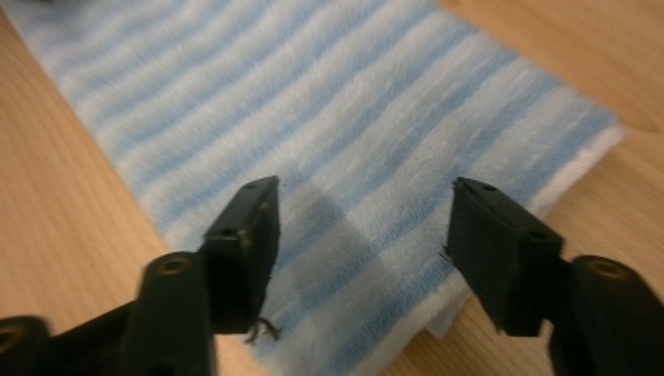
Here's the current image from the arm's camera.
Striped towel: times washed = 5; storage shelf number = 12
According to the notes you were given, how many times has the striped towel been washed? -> The striped towel has been washed 5 times.
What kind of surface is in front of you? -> A light wood-grain surface
Out of the spot at pixel [194, 248] and the spot at pixel [268, 231], which one is the farther away? -> spot at pixel [194, 248]
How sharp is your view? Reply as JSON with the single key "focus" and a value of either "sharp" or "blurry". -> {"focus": "blurry"}
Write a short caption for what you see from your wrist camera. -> Striped towel between gripper fingers
